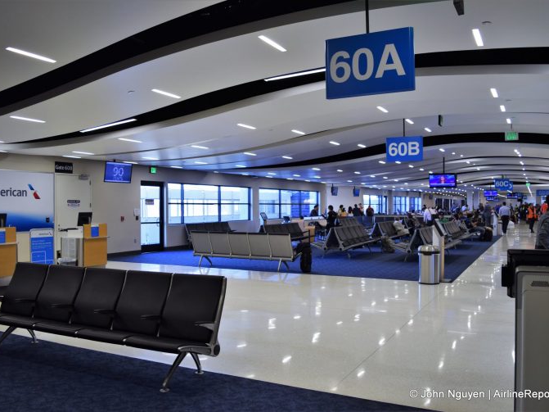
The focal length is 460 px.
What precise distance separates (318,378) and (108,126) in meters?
9.52

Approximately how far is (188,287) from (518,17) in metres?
4.81

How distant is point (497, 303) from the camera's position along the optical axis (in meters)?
7.75

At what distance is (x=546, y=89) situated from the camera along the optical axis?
28.7 ft

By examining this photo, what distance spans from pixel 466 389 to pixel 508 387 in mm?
374

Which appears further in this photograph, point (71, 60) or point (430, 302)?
point (430, 302)

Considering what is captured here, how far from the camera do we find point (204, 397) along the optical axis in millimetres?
3918

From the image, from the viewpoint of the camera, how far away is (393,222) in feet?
65.0

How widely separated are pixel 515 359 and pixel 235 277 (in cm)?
831

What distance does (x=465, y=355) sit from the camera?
16.3 ft

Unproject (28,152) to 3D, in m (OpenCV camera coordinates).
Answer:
(-7.58, -1.64, 14.07)

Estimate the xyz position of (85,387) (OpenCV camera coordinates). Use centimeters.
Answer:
(-171, 164, 413)

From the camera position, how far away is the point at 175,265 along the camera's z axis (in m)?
13.4

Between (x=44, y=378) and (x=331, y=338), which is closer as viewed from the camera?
(x=44, y=378)

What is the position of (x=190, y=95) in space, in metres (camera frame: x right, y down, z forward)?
(-1.51, -1.98, 8.21)

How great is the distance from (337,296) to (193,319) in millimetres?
4568

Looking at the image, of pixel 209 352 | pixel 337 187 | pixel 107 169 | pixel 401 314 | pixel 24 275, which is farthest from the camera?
pixel 337 187

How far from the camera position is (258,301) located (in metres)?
8.08

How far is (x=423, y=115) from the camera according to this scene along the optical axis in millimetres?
11531

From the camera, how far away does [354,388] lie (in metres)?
4.09

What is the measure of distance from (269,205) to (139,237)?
12.2 meters

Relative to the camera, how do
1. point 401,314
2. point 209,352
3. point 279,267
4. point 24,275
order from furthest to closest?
point 279,267 → point 401,314 → point 24,275 → point 209,352

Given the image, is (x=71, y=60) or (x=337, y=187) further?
(x=337, y=187)
